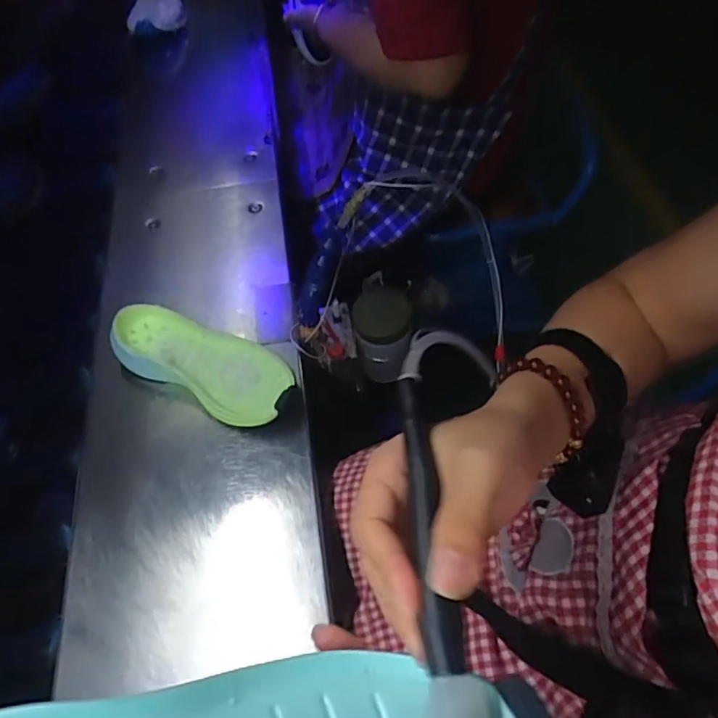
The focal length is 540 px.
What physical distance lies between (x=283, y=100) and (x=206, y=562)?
2.954ft

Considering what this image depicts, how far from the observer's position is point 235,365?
581 millimetres

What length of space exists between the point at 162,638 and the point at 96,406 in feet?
0.927

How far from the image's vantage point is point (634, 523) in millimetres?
358

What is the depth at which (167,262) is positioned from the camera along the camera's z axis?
2.361ft

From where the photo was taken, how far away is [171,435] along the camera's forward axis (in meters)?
0.588

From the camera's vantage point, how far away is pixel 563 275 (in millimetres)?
1236

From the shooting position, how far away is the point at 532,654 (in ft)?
1.263

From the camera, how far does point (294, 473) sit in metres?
0.542

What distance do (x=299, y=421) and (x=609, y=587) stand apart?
33.2cm

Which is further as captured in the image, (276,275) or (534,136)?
(534,136)

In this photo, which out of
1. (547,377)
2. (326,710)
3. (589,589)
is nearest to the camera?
(326,710)

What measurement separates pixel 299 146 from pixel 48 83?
0.443 meters

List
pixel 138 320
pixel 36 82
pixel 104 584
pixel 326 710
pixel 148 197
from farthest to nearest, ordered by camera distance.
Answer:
pixel 36 82
pixel 148 197
pixel 138 320
pixel 104 584
pixel 326 710

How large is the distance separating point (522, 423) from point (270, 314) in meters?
0.450

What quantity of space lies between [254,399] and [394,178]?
48.6cm

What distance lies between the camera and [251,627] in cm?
46.6

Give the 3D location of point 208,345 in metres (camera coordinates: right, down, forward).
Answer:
(-0.166, -0.015, 0.599)

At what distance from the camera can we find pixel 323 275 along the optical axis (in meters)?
0.563

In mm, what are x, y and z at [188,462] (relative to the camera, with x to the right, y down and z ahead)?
(-179, 108, 568)

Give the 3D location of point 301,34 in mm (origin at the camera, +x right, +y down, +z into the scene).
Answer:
(-89, -500, 837)

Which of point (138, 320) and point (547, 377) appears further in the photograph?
point (138, 320)

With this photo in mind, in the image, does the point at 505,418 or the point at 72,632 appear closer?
the point at 505,418
